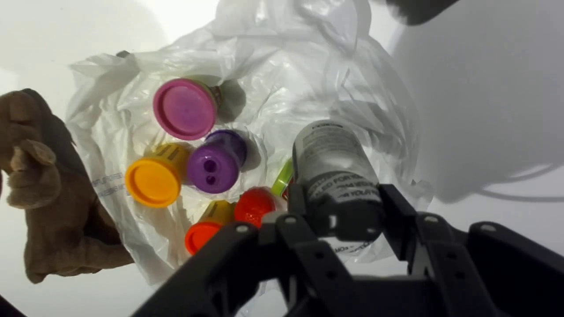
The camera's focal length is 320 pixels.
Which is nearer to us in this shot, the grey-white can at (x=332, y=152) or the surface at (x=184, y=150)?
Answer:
grey-white can at (x=332, y=152)
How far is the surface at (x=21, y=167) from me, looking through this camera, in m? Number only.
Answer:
0.286
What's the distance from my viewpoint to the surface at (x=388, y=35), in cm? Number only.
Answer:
27.0
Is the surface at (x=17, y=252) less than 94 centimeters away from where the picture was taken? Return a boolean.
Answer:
true
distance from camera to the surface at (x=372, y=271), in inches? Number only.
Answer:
16.0
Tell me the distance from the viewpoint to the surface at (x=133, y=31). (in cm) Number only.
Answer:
28.8
